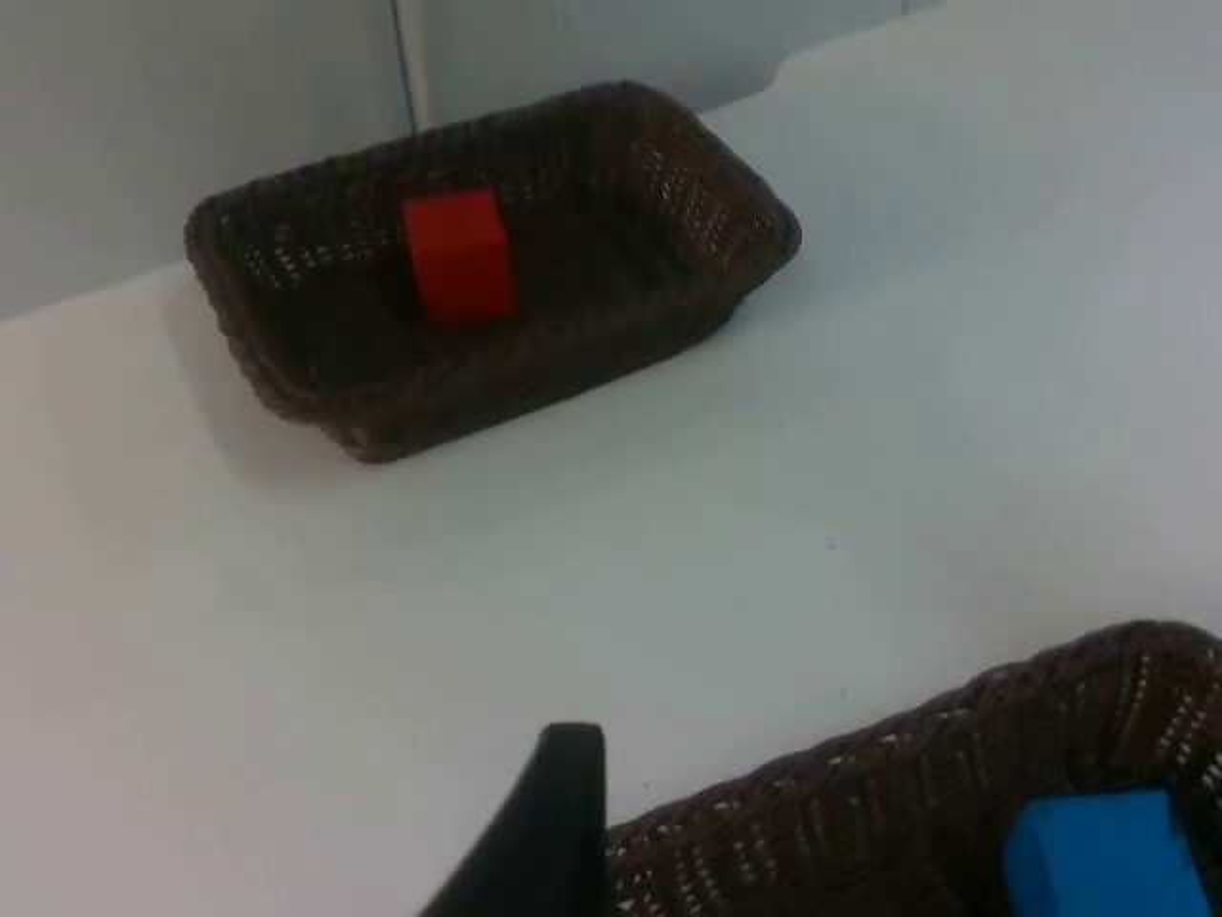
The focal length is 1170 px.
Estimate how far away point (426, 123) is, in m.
0.734
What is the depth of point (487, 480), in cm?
59.8
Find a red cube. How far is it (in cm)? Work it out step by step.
Location: (455, 230)
Opposite edges: (449, 196), (472, 322)
Apparent size = sqrt((472 - 449)^2 + (322 - 196)^2) = 128 px
Real size: about 6.8 cm
Depth = focal length * real size / apparent size = 1170 * 6.8 / 128 = 62.2 cm
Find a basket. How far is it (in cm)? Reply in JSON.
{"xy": [642, 230], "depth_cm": 70.7}
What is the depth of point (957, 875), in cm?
45.3
